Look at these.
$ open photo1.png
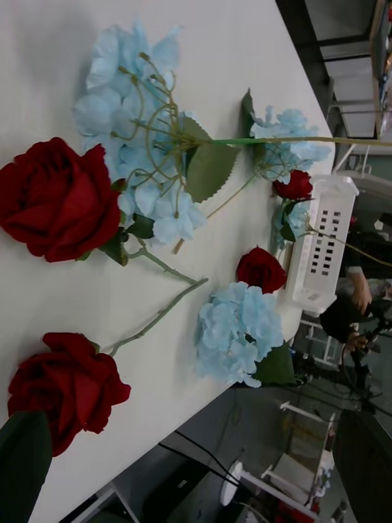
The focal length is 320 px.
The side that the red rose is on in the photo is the left.
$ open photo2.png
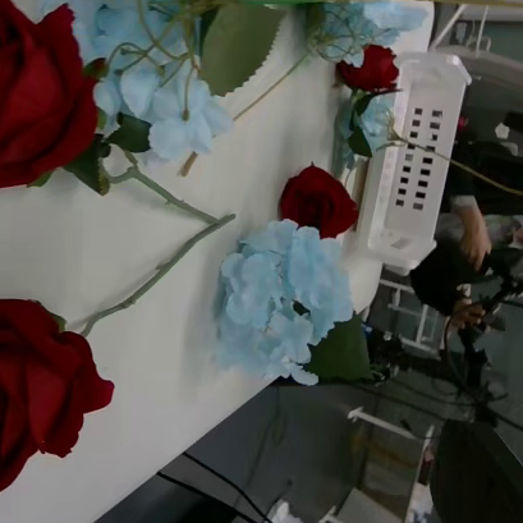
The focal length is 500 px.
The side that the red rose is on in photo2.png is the left.
